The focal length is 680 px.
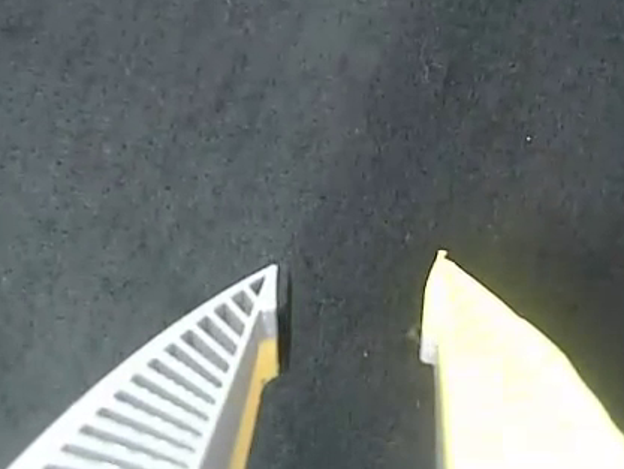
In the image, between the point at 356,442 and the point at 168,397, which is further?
the point at 356,442

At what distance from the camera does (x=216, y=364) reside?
104 millimetres

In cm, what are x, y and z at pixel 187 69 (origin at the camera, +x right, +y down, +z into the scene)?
(-3.2, -4.3, 17.4)

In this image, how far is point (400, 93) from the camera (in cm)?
17.2

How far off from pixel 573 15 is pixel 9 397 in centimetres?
17.3

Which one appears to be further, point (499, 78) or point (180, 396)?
point (499, 78)

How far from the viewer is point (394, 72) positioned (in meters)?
0.171

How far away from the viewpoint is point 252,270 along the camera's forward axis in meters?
0.175

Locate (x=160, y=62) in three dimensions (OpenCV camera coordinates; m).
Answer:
(-0.039, -0.044, 0.174)

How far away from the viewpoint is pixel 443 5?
0.170 m

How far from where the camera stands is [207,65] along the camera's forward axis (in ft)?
0.569

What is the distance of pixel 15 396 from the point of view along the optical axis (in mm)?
178

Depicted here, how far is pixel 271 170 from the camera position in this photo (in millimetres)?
174

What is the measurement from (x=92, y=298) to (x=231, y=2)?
0.276 ft

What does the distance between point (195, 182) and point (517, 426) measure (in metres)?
0.107

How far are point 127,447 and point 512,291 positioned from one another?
4.49 inches

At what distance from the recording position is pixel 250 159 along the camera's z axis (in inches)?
6.84

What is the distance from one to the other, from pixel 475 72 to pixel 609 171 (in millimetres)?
42

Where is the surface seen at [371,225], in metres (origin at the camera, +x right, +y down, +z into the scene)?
(0.015, -0.002, 0.173)

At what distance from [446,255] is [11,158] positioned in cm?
11.5
